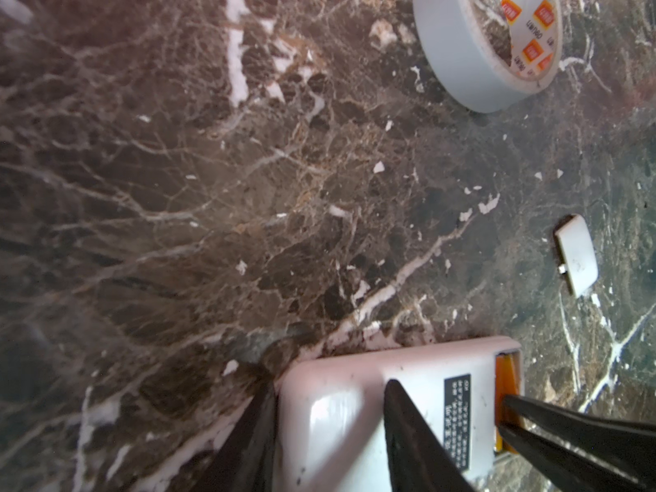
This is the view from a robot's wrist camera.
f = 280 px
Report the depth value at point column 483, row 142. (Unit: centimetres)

15.9 centimetres

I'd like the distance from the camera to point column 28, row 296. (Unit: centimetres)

7.1 centimetres

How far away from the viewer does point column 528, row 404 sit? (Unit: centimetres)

12.3 centimetres

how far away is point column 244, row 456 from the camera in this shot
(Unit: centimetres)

6.5 centimetres

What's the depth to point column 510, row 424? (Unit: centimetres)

13.0 centimetres

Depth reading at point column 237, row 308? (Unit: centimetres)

9.5 centimetres

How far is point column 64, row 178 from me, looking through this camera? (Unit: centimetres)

7.5 centimetres

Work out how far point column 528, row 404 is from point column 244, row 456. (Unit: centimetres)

12.3 centimetres

